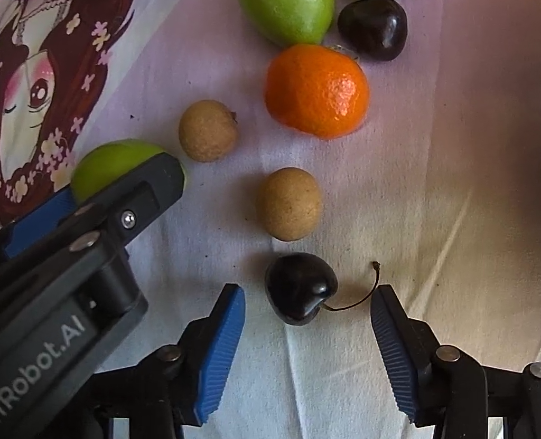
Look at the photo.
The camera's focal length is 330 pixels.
depth of the point at (434, 279) (centimeters):
11.8
range to the point at (365, 39) (centimeters):
10.8
the point at (441, 379) z-depth (centimeters):
6.5
camera distance the point at (390, 399) minus the point at (398, 11) (centimeters):
2.5
the point at (104, 392) vs the point at (413, 241) closest:
point at (104, 392)
d(the point at (434, 279), the point at (365, 39)) (centimeters):
10.0
Euclidean the point at (390, 399)–the point at (104, 392) (centimeters):
11.9
